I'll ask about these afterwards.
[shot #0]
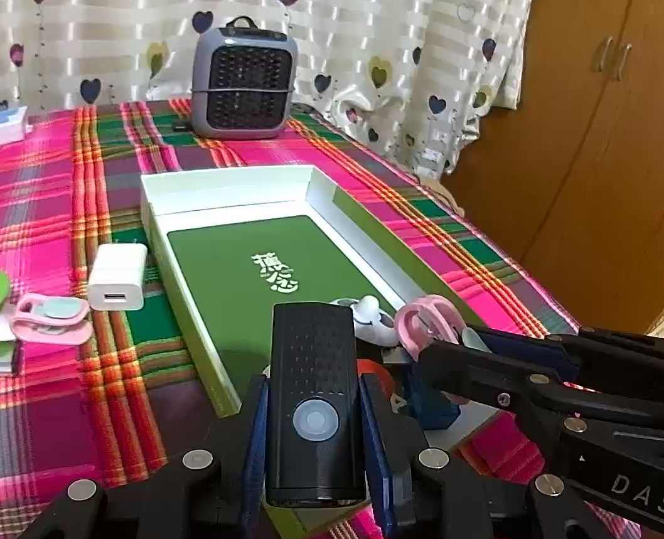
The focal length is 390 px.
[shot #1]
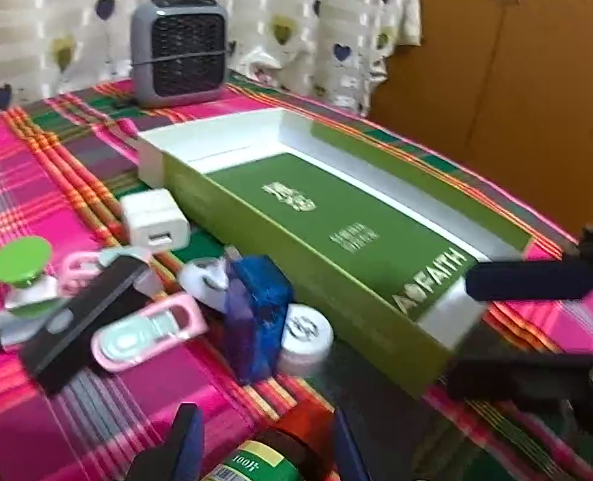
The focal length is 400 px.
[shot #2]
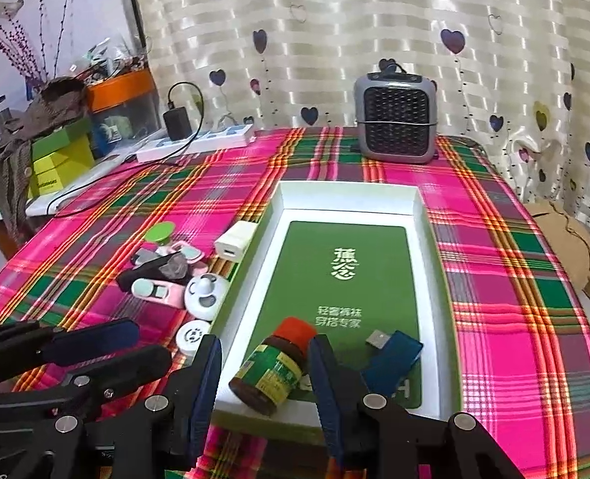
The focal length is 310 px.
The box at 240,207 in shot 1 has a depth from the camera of 205 mm.
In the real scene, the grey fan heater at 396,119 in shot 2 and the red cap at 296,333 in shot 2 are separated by 344 mm, point to point.
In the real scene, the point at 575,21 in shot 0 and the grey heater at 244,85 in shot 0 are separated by 875 mm, point to point.
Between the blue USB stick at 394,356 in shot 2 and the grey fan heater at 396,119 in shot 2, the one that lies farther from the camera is the grey fan heater.
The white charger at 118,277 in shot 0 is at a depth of 189 mm.
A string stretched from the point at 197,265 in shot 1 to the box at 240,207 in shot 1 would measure 41 mm.
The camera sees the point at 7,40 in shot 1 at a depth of 470 mm.
